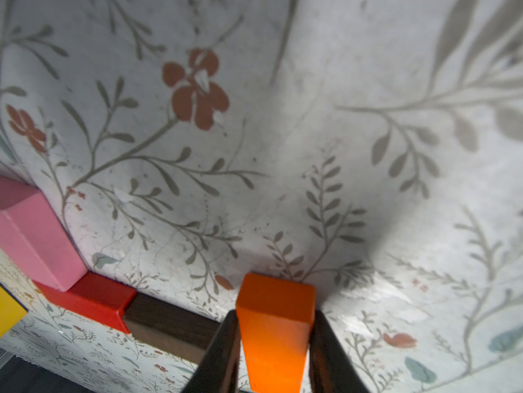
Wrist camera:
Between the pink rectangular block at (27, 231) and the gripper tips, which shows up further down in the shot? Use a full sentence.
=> The gripper tips are further down in the shot.
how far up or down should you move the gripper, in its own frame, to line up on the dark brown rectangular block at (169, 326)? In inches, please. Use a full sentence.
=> For the arm to point straight at the dark brown rectangular block at (169, 326), its up/down shift in the tool frame is 1.3 inches down.
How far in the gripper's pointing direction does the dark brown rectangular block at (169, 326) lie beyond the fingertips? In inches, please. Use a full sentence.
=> For the fingertips to be even with the dark brown rectangular block at (169, 326), the arm must advance 0.7 inches.
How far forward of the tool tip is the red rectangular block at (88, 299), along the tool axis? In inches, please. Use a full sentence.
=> The approach-axis offset between the TCP and the red rectangular block at (88, 299) is 1.0 inches.
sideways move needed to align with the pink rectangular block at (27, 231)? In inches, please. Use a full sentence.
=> The lateral move that lines the hand up with the pink rectangular block at (27, 231) is 4.6 inches left.
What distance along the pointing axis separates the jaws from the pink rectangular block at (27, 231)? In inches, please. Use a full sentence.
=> Measured along the approach axis, the fingertips are short of the pink rectangular block at (27, 231) by 0.8 inches.
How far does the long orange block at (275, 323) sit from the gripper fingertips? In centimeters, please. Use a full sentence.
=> The straight-line distance between the gripper tips and the long orange block at (275, 323) is 1.4 centimeters.
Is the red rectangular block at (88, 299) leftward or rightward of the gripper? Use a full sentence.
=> Relative to the gripper, the red rectangular block at (88, 299) is on the left.
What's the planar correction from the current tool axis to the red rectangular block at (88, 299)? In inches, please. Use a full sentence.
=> The in-plane displacement from the gripper axis to the red rectangular block at (88, 299) amounts to 4.5 inches left and 0.9 inches down.
